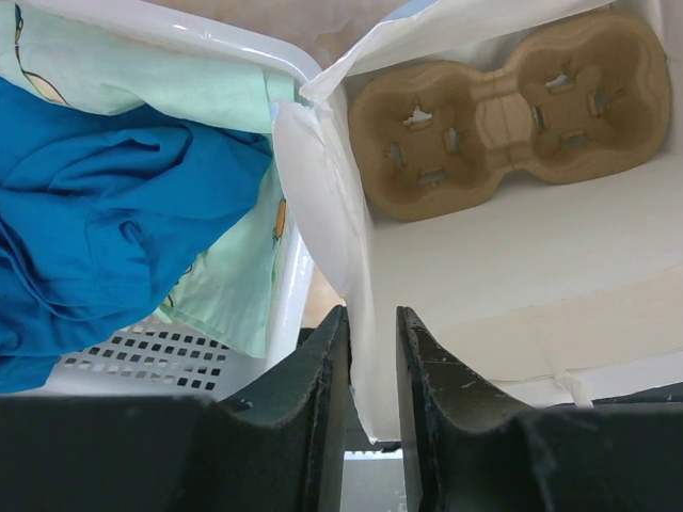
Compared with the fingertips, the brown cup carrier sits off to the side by 10.7 cm right.
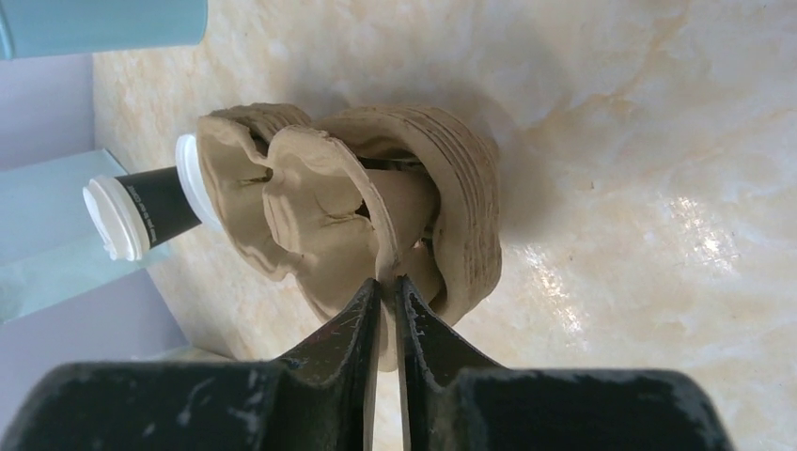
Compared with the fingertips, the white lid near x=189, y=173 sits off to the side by 19.8 cm left.
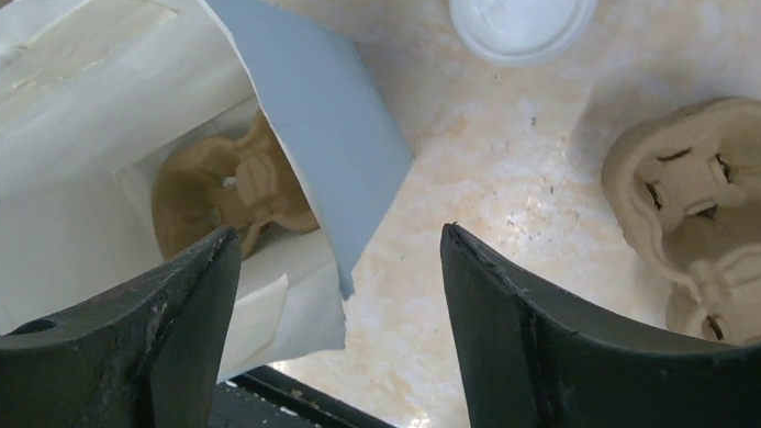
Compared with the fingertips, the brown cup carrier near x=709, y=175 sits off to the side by 24.8 cm right.
